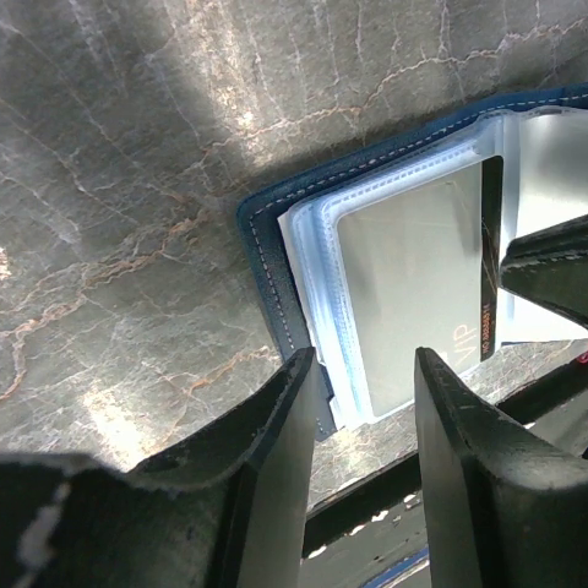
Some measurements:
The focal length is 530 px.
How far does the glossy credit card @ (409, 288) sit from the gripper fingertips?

I estimate 3.0 cm.

